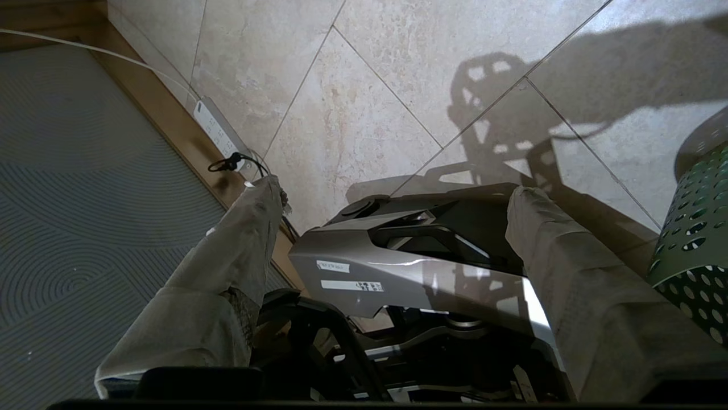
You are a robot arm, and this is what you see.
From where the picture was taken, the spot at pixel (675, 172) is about 470 millimetres away.
